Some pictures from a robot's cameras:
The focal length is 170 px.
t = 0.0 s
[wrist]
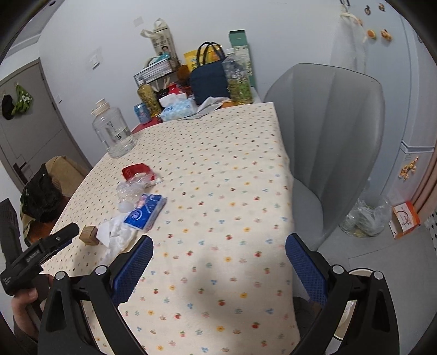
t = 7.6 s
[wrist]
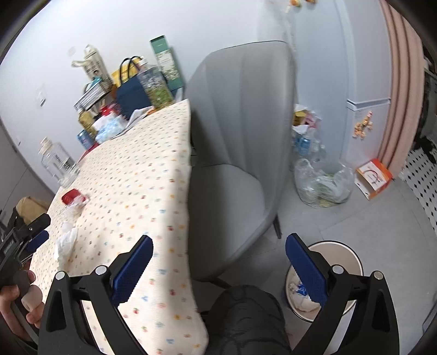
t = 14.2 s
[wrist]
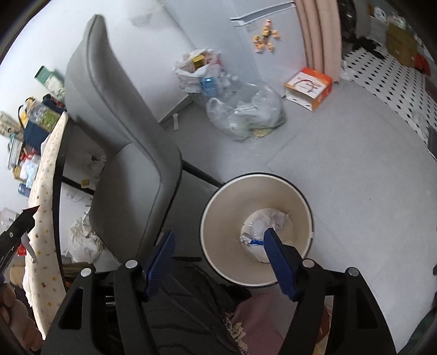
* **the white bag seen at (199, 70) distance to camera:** 71.4 cm.
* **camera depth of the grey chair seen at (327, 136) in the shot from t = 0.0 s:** 43.5 cm.
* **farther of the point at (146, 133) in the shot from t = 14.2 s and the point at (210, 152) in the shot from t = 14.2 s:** The point at (210, 152) in the shot from t = 14.2 s.
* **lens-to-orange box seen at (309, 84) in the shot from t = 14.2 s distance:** 71.5 cm.
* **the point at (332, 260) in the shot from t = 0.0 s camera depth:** 71.9 cm.
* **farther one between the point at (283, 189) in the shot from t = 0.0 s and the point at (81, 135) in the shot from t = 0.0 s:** The point at (81, 135) in the shot from t = 0.0 s.
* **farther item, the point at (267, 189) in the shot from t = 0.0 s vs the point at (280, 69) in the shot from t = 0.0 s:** The point at (280, 69) in the shot from t = 0.0 s.
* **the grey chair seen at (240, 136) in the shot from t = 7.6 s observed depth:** 56.9 cm.
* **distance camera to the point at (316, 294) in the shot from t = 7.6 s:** 6.1 cm.
